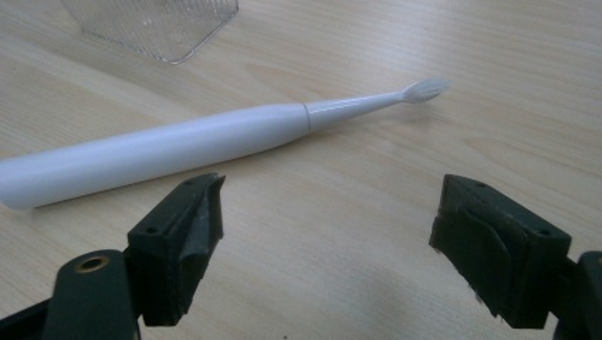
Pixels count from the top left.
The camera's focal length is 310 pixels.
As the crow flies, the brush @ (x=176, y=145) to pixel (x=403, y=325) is 5.2 inches.
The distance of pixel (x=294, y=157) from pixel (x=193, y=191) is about 3.7 inches.
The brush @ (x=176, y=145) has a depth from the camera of 6.1 inches.
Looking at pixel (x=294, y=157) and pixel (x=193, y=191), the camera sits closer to pixel (x=193, y=191).
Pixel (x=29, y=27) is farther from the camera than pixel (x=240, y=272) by 4.1 inches.
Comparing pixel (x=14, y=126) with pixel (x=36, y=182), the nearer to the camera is pixel (x=36, y=182).
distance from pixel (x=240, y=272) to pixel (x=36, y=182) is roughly 4.3 inches
